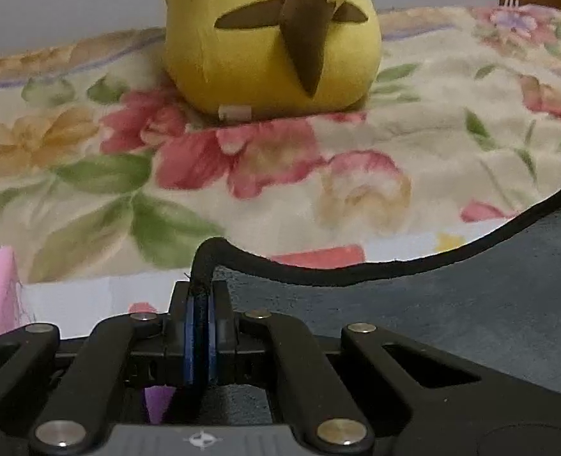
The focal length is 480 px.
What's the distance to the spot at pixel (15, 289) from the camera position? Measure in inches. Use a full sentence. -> The depth of the spot at pixel (15, 289) is 7.4 inches.
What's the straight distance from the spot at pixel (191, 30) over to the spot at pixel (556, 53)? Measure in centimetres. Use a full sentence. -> A straight line from the spot at pixel (191, 30) to the spot at pixel (556, 53) would be 66.5 centimetres long.
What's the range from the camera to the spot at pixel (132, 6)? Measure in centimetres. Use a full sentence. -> The spot at pixel (132, 6) sits 125.8 centimetres from the camera.
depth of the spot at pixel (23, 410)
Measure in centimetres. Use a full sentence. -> In camera coordinates, the spot at pixel (23, 410) has a depth of 6.9 centimetres.
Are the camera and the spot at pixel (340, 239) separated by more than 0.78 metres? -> nope
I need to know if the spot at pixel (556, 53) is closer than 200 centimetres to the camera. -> yep
